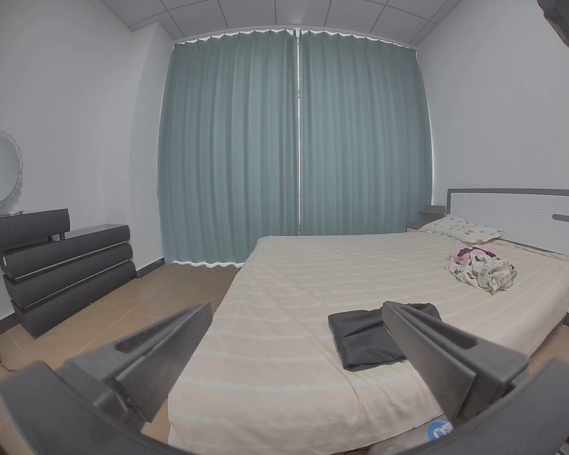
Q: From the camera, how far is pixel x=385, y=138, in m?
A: 1.80 m
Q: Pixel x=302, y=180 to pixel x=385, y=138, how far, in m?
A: 1.09 m
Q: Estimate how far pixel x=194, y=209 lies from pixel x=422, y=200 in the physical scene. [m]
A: 2.72 m
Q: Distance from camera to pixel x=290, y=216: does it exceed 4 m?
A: no
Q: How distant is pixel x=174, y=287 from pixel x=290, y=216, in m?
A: 1.33 m
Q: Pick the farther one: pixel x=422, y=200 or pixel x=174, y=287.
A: pixel x=422, y=200
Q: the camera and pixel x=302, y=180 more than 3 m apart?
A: no
